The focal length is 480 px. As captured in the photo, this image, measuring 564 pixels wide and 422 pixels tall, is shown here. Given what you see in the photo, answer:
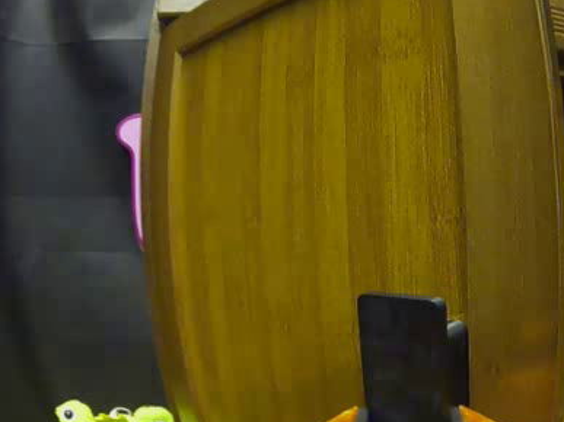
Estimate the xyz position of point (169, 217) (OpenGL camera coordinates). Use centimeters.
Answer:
(-7.8, -0.5, -31.6)

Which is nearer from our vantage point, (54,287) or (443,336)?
(443,336)

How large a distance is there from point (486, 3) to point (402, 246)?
0.352ft

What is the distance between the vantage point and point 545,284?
13.0 centimetres

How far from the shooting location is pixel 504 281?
0.140 m

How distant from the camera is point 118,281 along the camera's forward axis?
28.25 inches

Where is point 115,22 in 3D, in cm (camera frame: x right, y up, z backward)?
(-29.6, 34.3, -68.8)

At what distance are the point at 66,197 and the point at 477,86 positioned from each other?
68.4cm

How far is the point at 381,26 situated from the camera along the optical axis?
0.175m

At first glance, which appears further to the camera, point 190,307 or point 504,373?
point 190,307

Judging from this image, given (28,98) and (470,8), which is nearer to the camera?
(470,8)

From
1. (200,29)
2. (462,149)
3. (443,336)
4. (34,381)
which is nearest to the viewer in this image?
(443,336)

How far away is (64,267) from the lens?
69.2 cm

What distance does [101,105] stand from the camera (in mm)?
695

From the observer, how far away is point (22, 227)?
2.187 ft

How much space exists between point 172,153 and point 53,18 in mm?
574

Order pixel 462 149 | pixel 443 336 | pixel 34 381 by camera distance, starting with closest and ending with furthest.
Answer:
pixel 443 336
pixel 462 149
pixel 34 381

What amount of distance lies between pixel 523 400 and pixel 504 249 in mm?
64

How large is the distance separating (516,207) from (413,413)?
82mm

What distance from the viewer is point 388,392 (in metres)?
0.130

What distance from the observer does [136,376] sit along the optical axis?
728 mm

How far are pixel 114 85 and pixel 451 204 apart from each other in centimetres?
67.6

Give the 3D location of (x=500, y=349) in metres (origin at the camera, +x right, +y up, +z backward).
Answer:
(0.073, -0.056, -0.141)
